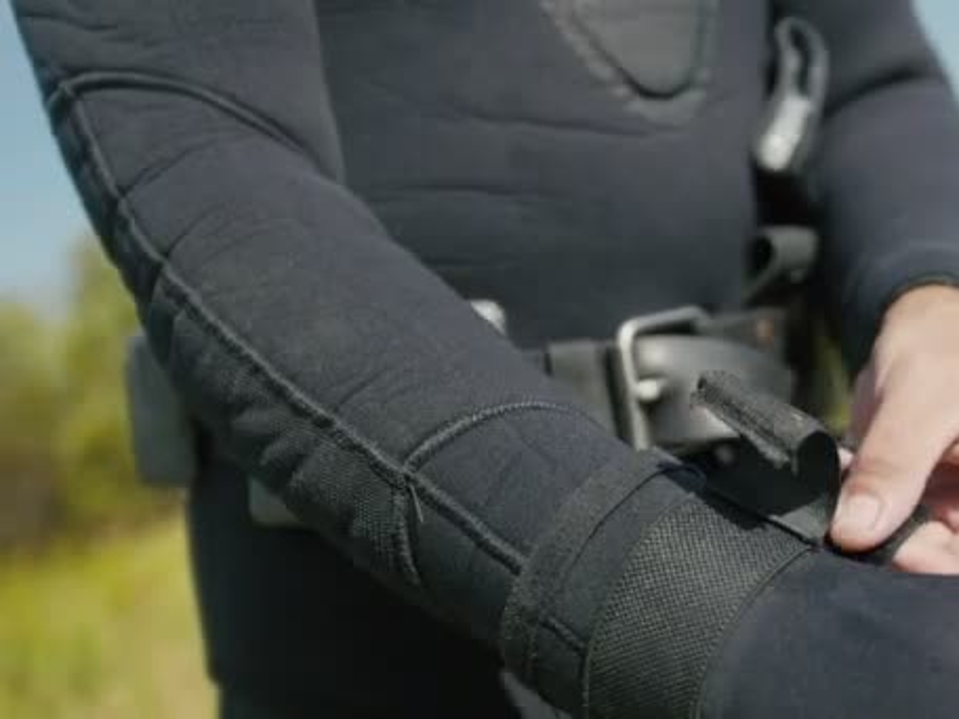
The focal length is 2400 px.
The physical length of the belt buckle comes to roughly 6.5 cm.
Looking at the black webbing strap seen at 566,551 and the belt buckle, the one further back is the belt buckle.
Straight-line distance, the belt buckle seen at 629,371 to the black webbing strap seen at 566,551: 25.9 cm.
